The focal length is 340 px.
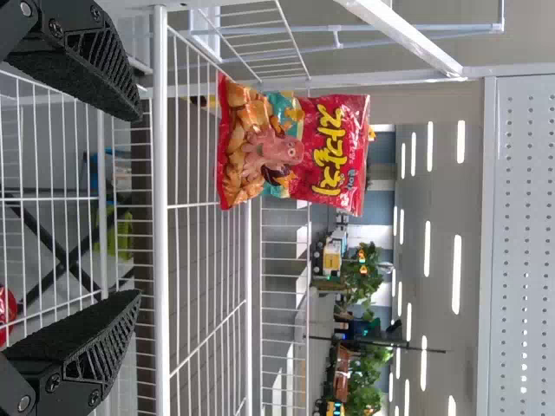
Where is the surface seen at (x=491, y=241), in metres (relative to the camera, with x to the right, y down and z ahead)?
(0.300, 0.052, 0.473)

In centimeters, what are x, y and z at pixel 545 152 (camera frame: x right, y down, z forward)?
(36.2, -7.0, 45.4)

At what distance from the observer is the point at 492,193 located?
470 mm

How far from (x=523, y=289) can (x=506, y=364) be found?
10.9 centimetres

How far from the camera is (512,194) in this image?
1.524ft

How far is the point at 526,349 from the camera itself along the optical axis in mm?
469

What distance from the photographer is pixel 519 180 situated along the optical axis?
1.516ft

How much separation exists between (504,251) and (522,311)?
0.285 feet

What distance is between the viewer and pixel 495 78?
1.519 feet

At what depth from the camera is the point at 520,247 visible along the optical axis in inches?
18.34

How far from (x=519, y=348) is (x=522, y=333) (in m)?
0.022

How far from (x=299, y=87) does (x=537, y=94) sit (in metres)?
0.324

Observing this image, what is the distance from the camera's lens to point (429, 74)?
0.483m

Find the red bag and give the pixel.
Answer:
(295, 148)

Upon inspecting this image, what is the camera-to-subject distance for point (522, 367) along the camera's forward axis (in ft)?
1.545
